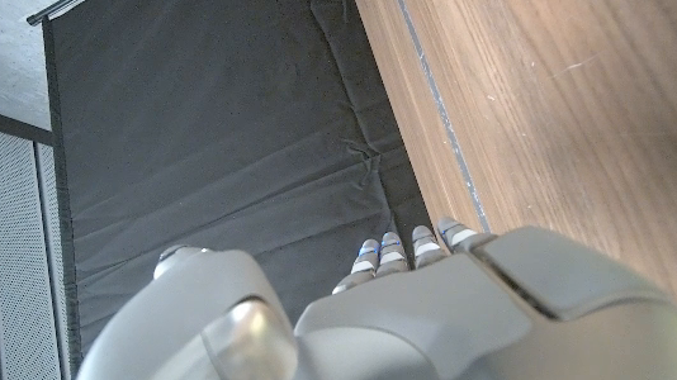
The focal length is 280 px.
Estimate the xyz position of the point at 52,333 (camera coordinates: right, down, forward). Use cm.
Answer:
(-109.4, 50.7, 106.0)

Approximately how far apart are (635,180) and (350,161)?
0.496 metres

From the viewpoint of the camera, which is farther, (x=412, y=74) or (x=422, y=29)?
(x=412, y=74)

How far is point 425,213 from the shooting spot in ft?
1.836

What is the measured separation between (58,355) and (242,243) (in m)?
1.091

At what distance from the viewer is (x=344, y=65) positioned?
654mm

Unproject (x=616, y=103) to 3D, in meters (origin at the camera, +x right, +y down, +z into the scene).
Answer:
(0.119, -0.034, 0.122)

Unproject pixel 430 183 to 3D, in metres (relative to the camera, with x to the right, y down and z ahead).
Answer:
(0.156, -0.010, 0.480)

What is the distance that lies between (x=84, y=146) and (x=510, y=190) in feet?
3.019

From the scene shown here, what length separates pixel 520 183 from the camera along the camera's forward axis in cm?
21.2

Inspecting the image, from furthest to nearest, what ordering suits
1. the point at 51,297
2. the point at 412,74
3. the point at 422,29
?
the point at 51,297 → the point at 412,74 → the point at 422,29

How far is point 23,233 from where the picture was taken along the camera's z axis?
109.2 centimetres

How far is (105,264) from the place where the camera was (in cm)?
63.7

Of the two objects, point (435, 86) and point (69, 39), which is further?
point (69, 39)

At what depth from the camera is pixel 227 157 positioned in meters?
0.650

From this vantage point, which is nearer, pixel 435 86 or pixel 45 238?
pixel 435 86

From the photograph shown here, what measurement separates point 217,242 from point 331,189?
0.271 m

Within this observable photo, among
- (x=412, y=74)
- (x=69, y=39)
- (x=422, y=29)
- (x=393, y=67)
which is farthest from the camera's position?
(x=69, y=39)

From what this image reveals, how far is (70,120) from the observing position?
73.7 cm

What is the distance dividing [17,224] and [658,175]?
5.501ft

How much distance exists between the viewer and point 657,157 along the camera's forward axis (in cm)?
11.1

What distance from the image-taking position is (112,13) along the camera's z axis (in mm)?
791

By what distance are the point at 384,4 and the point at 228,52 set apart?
0.439 metres
